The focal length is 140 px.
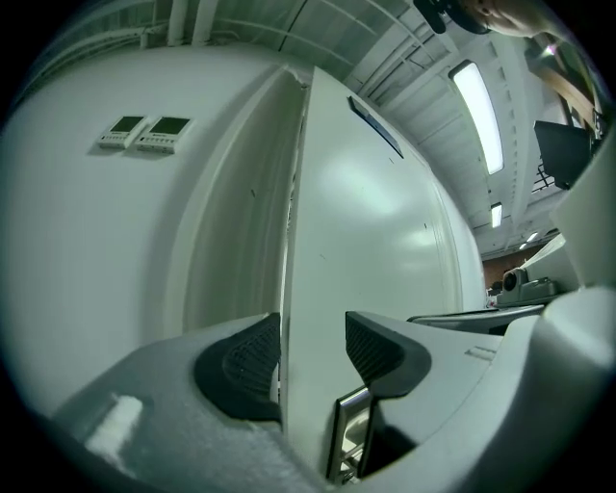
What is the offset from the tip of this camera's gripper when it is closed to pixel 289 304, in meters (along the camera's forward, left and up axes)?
(0.001, 0.024, 0.004)

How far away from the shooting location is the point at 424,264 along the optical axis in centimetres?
29.5

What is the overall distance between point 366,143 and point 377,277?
284 mm

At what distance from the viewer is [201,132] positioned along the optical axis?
0.171m

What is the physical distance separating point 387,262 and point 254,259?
186 millimetres

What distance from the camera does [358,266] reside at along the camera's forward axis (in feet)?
0.536

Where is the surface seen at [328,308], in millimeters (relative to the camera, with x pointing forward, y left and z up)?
(129, -18, -61)

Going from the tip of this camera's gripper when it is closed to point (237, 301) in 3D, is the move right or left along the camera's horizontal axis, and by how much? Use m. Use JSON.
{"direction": "left", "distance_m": 0.089}

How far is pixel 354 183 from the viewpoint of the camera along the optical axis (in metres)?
0.200

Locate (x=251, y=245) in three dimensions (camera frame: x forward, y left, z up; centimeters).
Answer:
(17.1, 7.1, -0.1)

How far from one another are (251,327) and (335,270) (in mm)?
99

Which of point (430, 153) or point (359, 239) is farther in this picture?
point (430, 153)

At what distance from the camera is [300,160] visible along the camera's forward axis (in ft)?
0.511

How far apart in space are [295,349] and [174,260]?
6.09 inches

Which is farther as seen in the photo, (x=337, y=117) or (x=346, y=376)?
(x=337, y=117)

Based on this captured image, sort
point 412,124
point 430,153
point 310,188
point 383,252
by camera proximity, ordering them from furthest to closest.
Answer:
point 430,153 > point 412,124 > point 383,252 > point 310,188

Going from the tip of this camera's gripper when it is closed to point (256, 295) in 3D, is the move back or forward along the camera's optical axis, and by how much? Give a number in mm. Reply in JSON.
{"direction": "forward", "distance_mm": 49}

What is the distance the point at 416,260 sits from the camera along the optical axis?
0.880ft

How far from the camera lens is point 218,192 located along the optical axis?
0.542 ft

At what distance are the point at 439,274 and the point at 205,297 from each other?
563 millimetres

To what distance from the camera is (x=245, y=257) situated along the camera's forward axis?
0.164 meters

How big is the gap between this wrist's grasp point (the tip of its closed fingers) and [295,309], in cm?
2.0

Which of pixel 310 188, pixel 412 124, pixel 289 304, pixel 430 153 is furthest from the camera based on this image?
pixel 430 153

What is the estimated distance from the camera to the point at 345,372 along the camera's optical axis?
0.128 meters

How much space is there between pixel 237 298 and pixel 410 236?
1.091 ft

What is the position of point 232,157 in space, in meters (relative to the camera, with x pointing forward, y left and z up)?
(0.185, 0.116, 0.131)

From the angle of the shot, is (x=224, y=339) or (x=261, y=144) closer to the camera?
(x=224, y=339)
